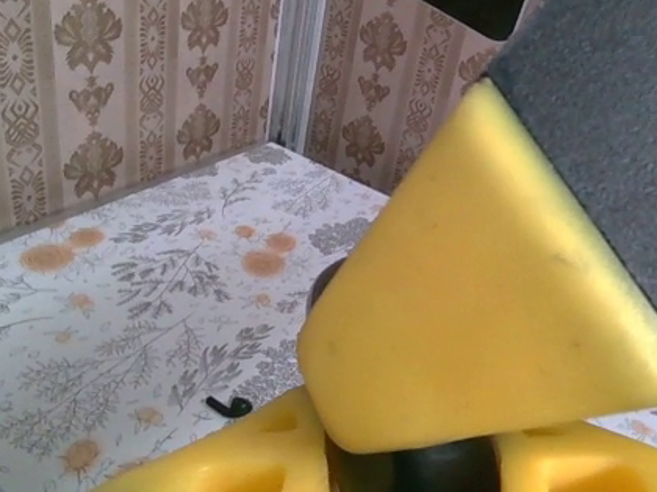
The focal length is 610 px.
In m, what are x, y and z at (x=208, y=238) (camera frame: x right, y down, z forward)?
(-0.114, -0.009, 0.611)

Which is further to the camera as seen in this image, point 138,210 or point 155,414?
point 138,210

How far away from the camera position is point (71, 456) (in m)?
0.40

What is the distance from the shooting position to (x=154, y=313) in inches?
20.22

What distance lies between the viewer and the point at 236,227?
24.96 inches

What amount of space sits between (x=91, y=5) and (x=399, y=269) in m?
0.59

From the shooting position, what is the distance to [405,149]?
0.78 metres

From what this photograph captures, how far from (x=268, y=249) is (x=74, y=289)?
0.17m

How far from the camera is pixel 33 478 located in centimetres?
38.3

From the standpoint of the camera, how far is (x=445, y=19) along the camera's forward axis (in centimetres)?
67.5

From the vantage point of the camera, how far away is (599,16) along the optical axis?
0.188 ft

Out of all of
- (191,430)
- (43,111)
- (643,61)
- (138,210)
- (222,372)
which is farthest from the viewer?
(138,210)

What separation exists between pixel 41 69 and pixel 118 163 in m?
0.14

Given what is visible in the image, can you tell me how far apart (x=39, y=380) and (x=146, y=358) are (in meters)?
0.07

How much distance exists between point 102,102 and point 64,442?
34.8cm

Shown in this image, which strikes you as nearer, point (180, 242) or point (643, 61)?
point (643, 61)

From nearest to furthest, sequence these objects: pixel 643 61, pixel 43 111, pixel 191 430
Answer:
pixel 643 61 < pixel 191 430 < pixel 43 111

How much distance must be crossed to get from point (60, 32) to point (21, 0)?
0.04 m

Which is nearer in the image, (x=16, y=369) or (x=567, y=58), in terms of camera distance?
(x=567, y=58)

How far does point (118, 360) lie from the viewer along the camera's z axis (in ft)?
1.53

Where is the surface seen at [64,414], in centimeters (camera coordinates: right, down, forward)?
(-16.8, 10.8, 42.2)

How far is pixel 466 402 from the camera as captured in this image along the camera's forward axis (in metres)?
0.06

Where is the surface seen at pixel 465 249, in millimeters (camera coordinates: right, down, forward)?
(13, 0, 58)
